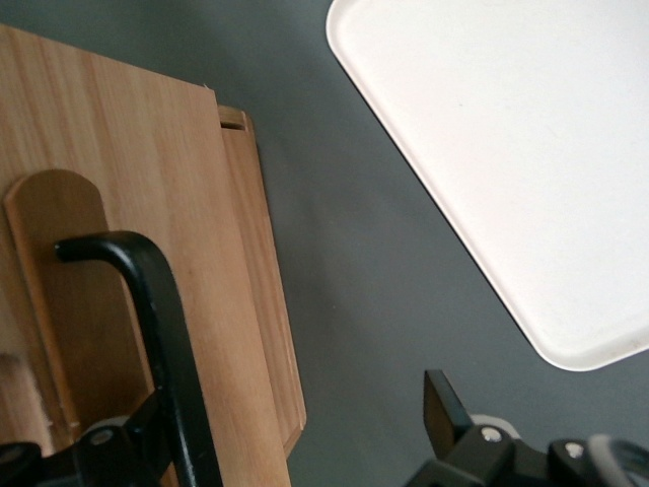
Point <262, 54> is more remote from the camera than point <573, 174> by 5.9 centimetres.
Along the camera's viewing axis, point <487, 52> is 31.2 centimetres out.
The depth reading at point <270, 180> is 39.7 centimetres.
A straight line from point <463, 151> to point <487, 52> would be 7.9 centimetres long.
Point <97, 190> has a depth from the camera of 15.1 centimetres.
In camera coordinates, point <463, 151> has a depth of 33.3 centimetres.
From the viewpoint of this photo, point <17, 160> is 13.0 centimetres away.
